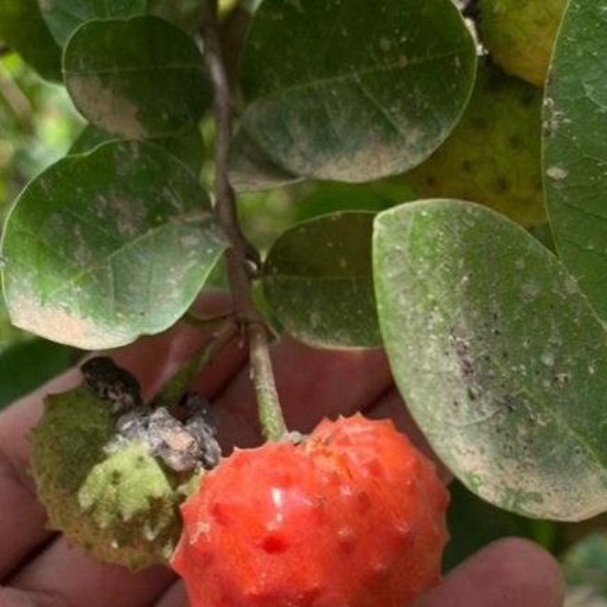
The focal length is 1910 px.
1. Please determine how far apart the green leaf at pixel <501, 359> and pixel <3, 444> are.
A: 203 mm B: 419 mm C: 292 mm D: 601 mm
A: 203 mm
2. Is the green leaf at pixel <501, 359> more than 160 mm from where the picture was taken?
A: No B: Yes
B: Yes
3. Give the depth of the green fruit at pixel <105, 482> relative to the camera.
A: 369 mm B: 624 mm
A: 369 mm
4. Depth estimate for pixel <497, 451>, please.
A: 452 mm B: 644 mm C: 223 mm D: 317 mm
D: 317 mm
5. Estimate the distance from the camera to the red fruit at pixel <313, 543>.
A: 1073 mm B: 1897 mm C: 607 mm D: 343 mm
D: 343 mm
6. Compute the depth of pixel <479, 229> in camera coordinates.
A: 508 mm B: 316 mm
B: 316 mm
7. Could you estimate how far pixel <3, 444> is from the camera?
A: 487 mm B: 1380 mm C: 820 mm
A: 487 mm
